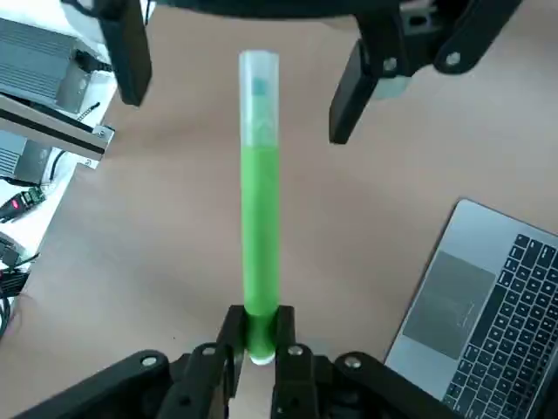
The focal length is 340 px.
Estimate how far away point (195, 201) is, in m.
0.560
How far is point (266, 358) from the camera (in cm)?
14.7
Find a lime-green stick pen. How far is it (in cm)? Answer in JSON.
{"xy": [258, 65], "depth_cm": 12.0}
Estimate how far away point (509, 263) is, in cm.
48.0
